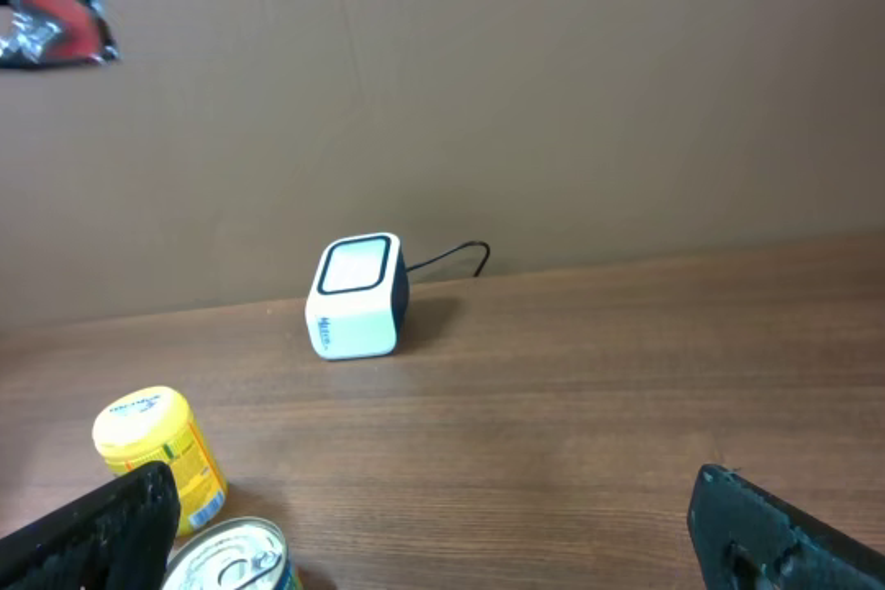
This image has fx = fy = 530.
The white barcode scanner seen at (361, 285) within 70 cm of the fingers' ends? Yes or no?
Yes.

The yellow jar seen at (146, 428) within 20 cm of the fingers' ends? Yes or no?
No.

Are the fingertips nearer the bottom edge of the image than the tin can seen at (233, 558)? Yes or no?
No.

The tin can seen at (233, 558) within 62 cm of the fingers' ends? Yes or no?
Yes.

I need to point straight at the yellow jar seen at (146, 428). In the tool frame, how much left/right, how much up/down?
Left 18.2 cm; down 14.4 cm.

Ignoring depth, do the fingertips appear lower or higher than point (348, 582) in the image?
Higher.

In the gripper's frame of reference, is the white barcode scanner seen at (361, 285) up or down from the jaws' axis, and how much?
Down 14.1 cm.

